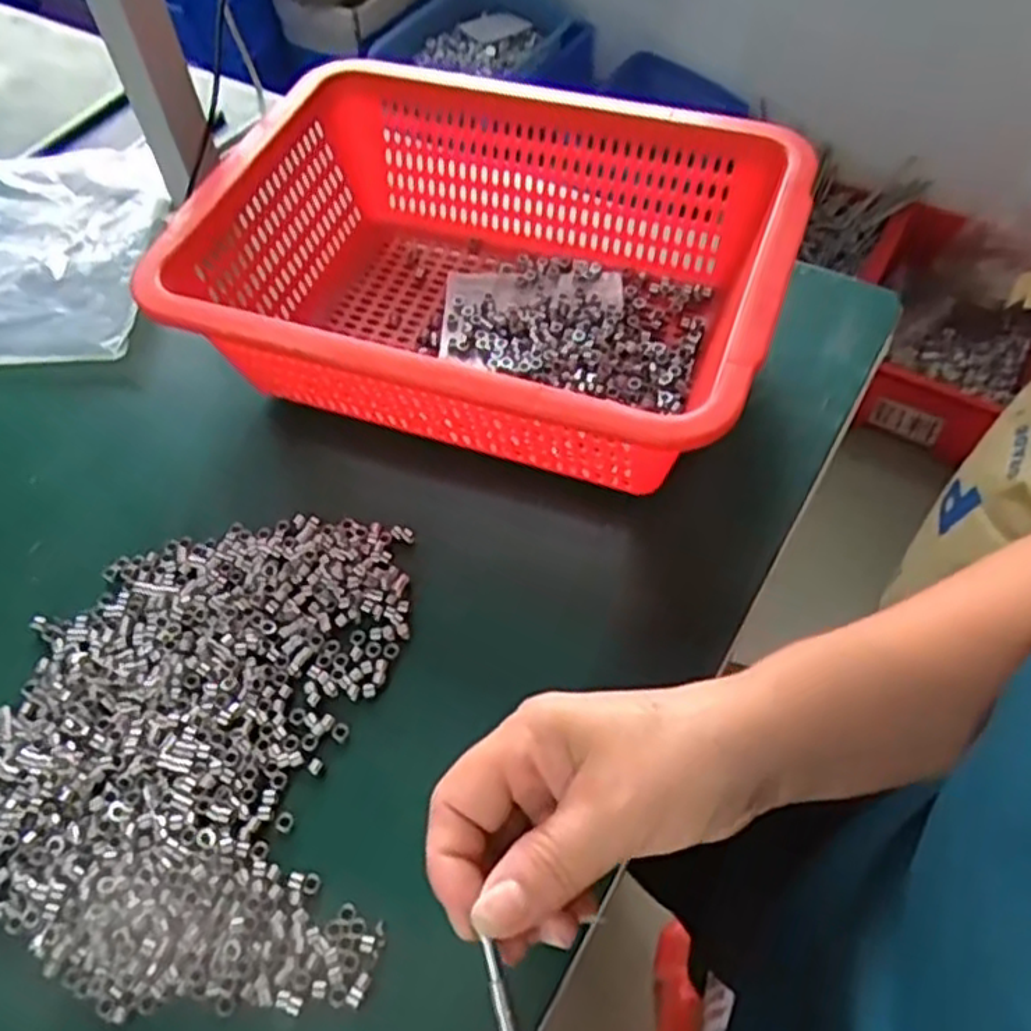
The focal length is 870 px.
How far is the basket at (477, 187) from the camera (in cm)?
47.9
